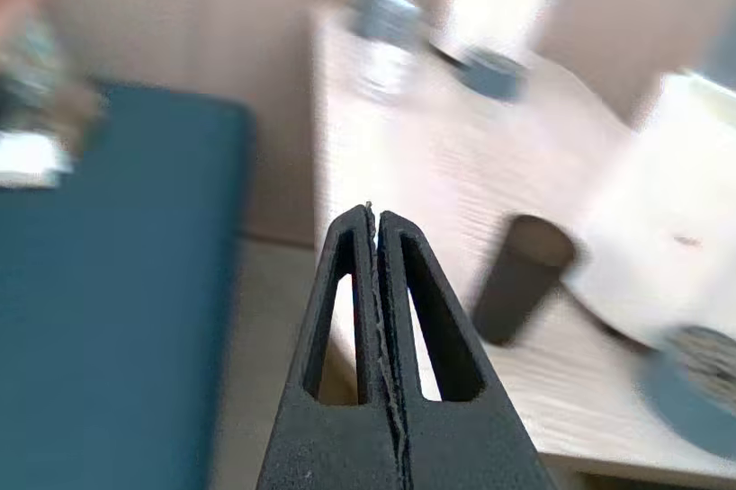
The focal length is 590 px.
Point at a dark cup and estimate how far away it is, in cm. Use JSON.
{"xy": [532, 268], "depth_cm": 49.6}
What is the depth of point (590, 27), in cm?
141.4
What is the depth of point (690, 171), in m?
0.520
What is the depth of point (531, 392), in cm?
53.3
